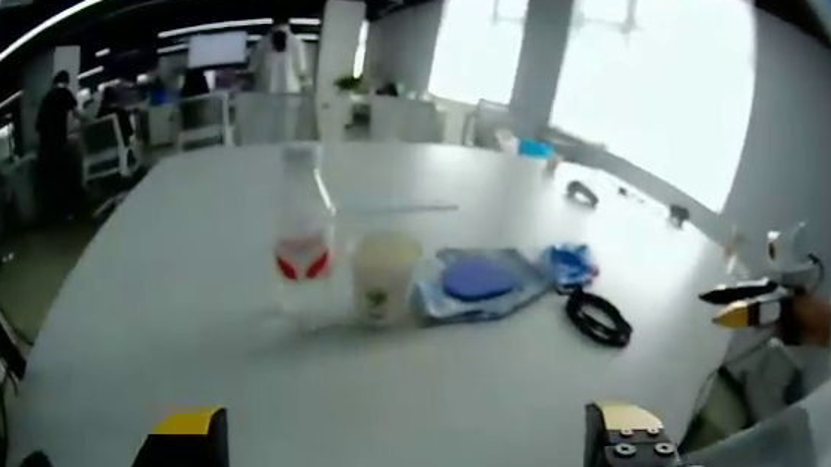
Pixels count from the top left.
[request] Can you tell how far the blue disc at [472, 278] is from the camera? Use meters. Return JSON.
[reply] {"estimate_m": 0.401}
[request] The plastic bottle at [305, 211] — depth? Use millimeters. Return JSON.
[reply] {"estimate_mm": 240}
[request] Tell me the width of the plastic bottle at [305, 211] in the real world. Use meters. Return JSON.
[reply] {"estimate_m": 0.048}
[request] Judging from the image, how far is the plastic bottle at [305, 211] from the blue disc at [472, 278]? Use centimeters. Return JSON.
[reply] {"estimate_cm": 24.0}
